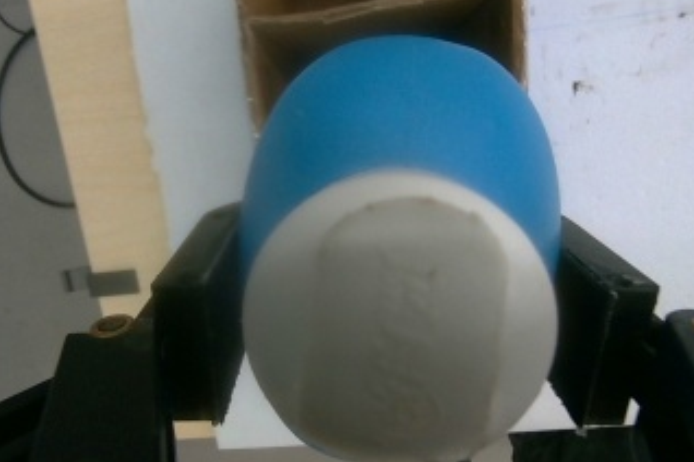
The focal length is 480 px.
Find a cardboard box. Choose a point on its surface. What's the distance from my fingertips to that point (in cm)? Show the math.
Where the fingertips would meet: at (374, 251), depth ≈ 11.4 cm
Cardboard box: at (402, 3), depth ≈ 16.7 cm
Ahead = object depth − fingertip depth = 16.7 − 11.4 = 5.3 cm
Right of the fingertips ≈ 1.5 cm
Down from the fingertips ≈ -8.4 cm
Total distance = √(ahead² + right² + down²) = √(5.3² + 1.5² + (-8.4)²) = 10.0 cm
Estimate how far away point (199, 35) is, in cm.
33.5
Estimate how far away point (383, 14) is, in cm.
17.4
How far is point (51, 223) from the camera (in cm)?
110.5
